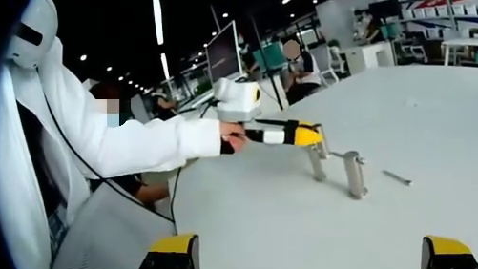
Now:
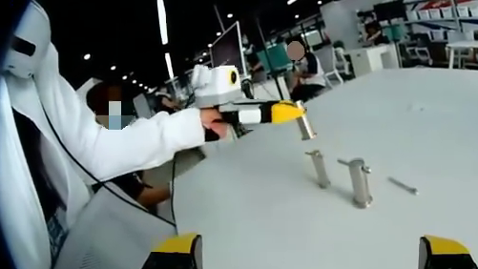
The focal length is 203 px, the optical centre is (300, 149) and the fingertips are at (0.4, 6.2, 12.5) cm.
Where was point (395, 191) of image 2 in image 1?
[390, 183]
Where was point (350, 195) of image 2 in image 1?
[346, 187]
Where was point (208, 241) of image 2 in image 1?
[205, 241]
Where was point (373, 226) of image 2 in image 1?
[369, 219]
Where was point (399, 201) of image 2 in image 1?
[394, 193]
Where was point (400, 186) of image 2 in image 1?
[394, 178]
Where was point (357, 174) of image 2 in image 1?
[352, 166]
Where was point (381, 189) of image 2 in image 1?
[376, 181]
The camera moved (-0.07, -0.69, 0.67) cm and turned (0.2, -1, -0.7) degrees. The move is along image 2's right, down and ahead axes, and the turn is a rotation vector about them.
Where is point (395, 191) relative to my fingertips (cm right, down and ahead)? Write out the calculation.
Same point in image 1: (390, 183)
Lens distortion: too large to triangulate
Depth by eye ≈ 25.3 cm
Right of the camera ≈ 13.1 cm
Down from the camera ≈ 5.8 cm
From the fingertips = (right, down, depth) − fingertips = (13.1, 5.8, 25.3) − (0.4, 6.2, 12.5) = (12.7, -0.4, 12.8) cm
Between the fingers? no
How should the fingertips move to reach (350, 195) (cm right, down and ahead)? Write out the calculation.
Same point in image 1: (346, 187)
Lens distortion: small
Without the rotation = (346, 187) rotated by (-0.2, 1, 0.7) degrees = (349, 188)
Shift in y = 188 − 195 = -7 px, too small to triangulate
Depth by eye ≈ 27.9 cm
Right of the camera ≈ 7.2 cm
Down from the camera ≈ 6.6 cm
From the fingertips = (right, down, depth) − fingertips = (7.2, 6.6, 27.9) − (0.4, 6.2, 12.5) = (6.8, 0.4, 15.4) cm
Between the fingers? no
